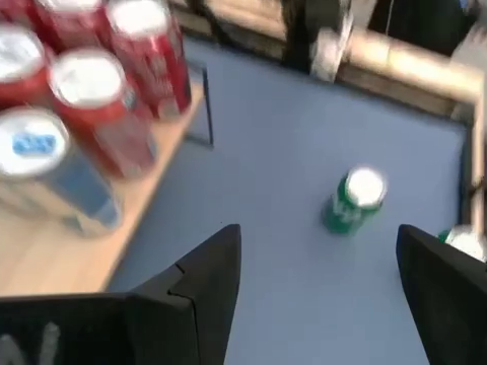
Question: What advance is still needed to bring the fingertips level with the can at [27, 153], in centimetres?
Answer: The can at [27, 153] is 11.1 cm ahead.

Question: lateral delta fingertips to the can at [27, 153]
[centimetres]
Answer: Roughly 18.4 cm left for the can at [27, 153].

